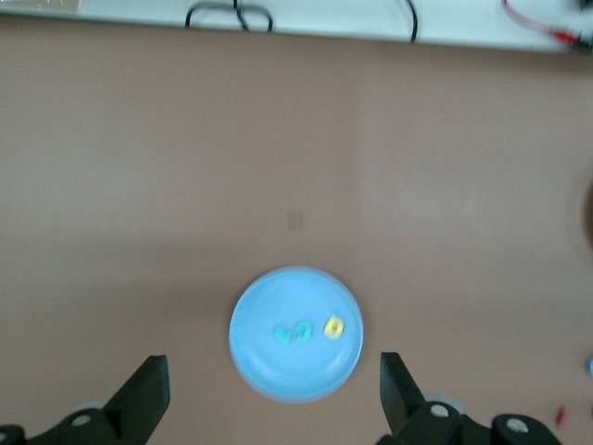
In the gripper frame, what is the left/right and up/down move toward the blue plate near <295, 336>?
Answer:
Shift 3mm to the right and 141mm down.
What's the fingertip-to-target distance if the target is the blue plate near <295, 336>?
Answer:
The blue plate near <295, 336> is 405mm away.
